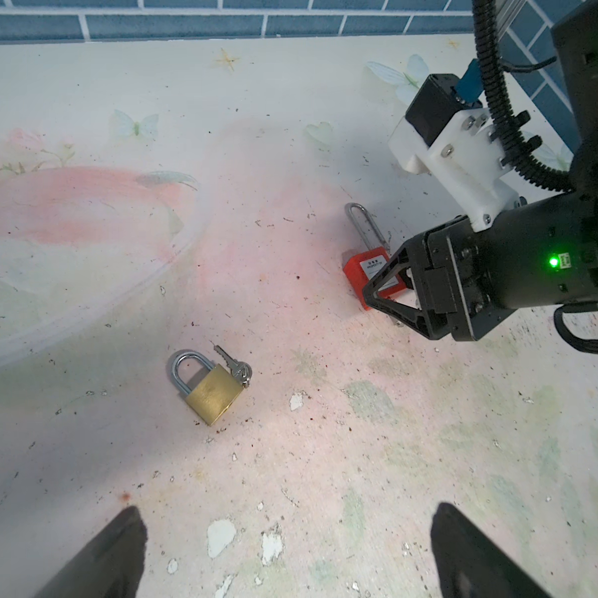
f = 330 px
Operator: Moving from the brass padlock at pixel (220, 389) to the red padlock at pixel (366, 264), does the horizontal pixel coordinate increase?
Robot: yes
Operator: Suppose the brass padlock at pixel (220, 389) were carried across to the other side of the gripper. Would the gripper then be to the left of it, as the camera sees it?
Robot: yes
